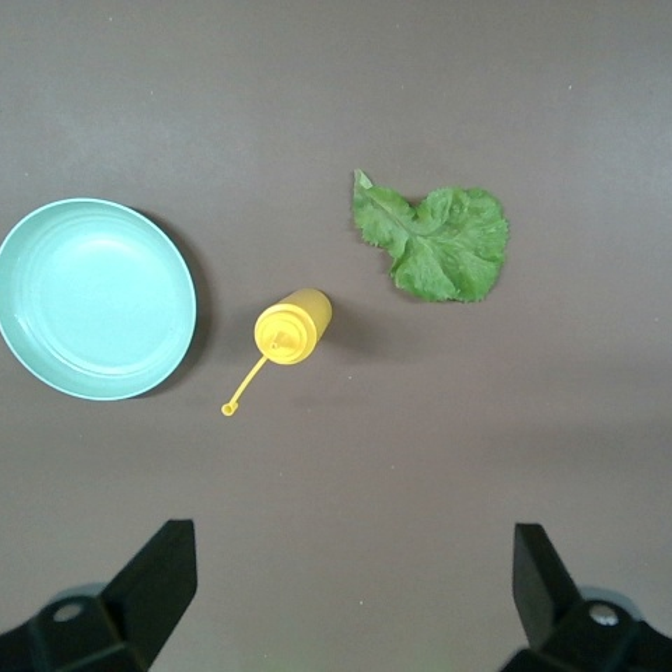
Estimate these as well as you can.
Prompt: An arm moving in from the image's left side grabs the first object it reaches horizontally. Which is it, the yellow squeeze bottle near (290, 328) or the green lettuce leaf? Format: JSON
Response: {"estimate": "the yellow squeeze bottle"}

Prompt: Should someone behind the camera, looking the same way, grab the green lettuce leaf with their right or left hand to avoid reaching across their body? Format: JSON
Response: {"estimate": "right"}

